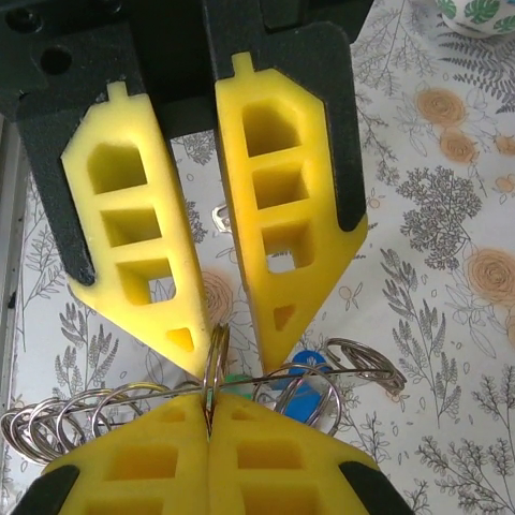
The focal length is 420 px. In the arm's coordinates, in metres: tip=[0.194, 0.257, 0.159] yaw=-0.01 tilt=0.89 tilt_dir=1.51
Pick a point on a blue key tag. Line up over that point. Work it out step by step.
Blue key tag: pixel (307, 397)
Where the gripper would land: (189, 441)
Error right in the image ≈ 0.064 m
Error up in the image ≈ 0.021 m
Image right, in the arm's axes = (cos(yaw), sin(yaw)) = (cos(-0.01), sin(-0.01)) = (1.000, -0.010)
Image up, in the arm's axes = (-sin(yaw), cos(yaw)) = (0.010, 1.000)
Move = error right × image right + error up × image up = 0.064 × (1.000, -0.010) + 0.021 × (0.010, 1.000) = (0.064, 0.020) m
Goal = tip + move = (0.194, 0.257) + (0.064, 0.020) = (0.258, 0.277) m
Distance to move = √(0.064² + 0.020²) = 0.067 m
Lined up to begin with (within 0.02 m)? 0.067 ≥ 0.02, so no
